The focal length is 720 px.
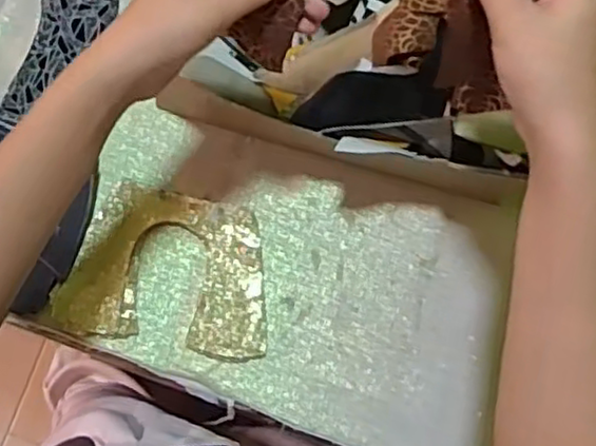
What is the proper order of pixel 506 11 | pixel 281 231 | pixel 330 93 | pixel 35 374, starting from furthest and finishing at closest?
pixel 35 374 > pixel 281 231 > pixel 330 93 > pixel 506 11

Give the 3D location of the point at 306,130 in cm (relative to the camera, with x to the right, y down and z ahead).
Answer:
(0.6, -7.0, 54.6)

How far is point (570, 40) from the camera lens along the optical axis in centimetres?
36.0

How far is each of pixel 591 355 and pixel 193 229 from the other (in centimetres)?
33.0

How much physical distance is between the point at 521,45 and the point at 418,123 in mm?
212

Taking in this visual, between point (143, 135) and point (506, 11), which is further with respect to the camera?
point (143, 135)

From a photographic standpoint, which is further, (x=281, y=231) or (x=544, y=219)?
(x=281, y=231)

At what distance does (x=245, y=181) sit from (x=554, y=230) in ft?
1.027

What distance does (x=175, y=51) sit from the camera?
0.368 metres

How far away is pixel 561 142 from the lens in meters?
0.367

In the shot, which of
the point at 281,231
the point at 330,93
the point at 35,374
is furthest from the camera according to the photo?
the point at 35,374

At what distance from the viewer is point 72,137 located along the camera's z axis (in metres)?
0.370

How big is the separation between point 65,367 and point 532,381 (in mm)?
974

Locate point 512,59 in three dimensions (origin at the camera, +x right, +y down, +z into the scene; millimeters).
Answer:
(104, -81, 368)

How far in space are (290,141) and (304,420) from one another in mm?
226

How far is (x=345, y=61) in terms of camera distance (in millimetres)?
586

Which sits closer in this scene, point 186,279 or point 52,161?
point 52,161

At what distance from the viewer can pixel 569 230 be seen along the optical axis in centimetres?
37.5

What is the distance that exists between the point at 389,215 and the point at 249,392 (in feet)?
0.630

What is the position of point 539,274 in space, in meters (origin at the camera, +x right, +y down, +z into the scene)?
(0.122, 0.026, 0.392)

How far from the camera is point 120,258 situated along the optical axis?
600 mm

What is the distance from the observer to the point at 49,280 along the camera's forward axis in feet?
1.915

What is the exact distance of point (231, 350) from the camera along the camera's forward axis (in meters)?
0.596
